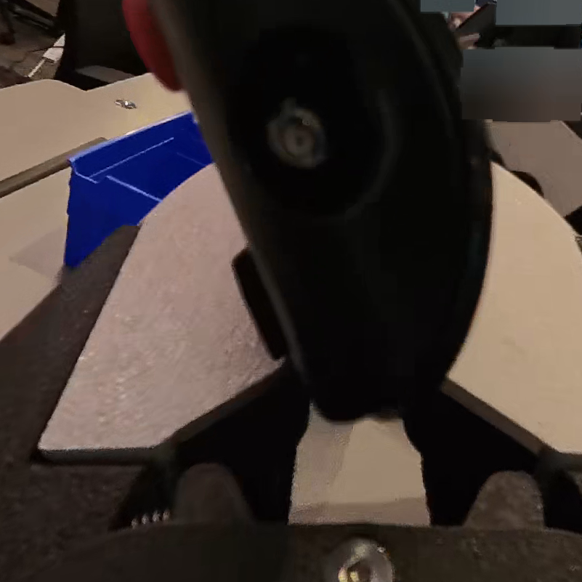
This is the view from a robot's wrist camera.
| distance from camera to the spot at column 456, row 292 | 6.2 centimeters |
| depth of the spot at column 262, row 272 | 6.7 centimeters |
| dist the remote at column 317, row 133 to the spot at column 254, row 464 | 4.5 centimeters |
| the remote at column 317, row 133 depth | 5.3 centimeters |
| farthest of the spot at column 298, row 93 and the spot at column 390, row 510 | The spot at column 390, row 510 |
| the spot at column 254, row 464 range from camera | 8.1 centimeters |
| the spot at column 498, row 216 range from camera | 9.4 centimeters |
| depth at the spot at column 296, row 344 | 7.1 centimeters |
